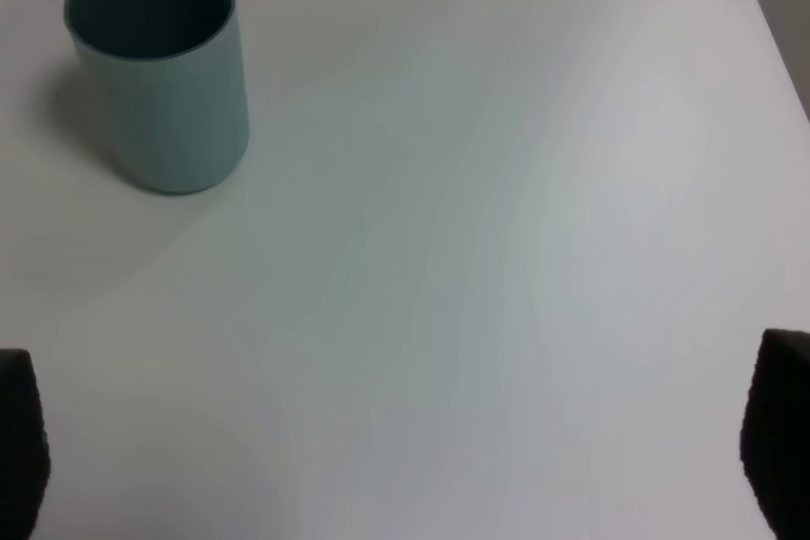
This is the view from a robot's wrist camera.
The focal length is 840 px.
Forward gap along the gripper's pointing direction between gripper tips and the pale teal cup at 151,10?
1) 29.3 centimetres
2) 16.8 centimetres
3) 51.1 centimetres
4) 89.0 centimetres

1

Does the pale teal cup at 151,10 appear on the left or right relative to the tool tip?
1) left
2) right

1

